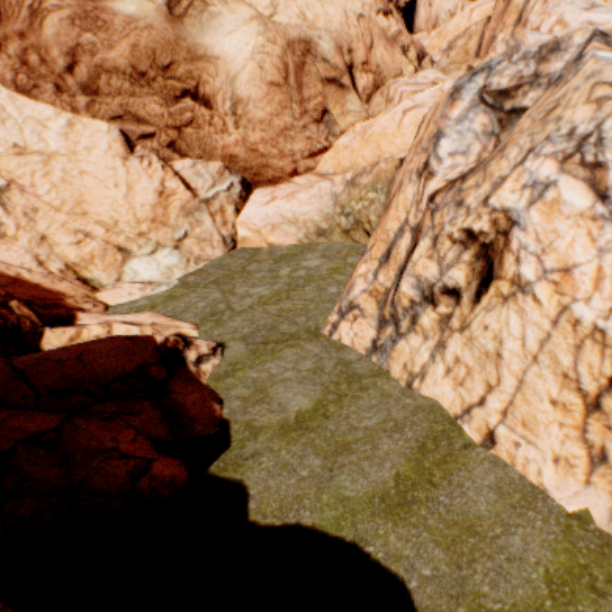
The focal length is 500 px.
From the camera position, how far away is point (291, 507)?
29.1ft

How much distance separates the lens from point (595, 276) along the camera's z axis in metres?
7.57

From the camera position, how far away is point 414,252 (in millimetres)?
11229

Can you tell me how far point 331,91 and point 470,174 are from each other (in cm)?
1634

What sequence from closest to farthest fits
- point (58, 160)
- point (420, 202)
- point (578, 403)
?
point (578, 403) → point (420, 202) → point (58, 160)

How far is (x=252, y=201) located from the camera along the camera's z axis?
2414cm

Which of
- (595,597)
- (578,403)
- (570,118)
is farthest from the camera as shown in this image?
(570,118)

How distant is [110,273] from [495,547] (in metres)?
17.3

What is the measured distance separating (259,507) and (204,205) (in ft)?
52.3

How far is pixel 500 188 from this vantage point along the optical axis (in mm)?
9260

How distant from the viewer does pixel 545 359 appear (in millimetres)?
8183

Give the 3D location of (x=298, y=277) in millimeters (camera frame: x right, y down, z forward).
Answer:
(-181, -1005, 18743)

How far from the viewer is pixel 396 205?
13.1m

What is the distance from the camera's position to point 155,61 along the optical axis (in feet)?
71.7

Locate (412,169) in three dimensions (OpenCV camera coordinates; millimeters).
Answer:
(2831, -3536, 12952)

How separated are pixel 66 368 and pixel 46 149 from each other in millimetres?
12966

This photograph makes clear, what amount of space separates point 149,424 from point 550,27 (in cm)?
1479

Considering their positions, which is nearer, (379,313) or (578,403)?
(578,403)

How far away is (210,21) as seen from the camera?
22587mm

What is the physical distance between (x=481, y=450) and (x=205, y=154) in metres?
18.9

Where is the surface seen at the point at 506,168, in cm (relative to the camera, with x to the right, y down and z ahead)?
(389, -265, 933)

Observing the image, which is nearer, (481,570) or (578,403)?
(481,570)

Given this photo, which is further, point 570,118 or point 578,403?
point 570,118
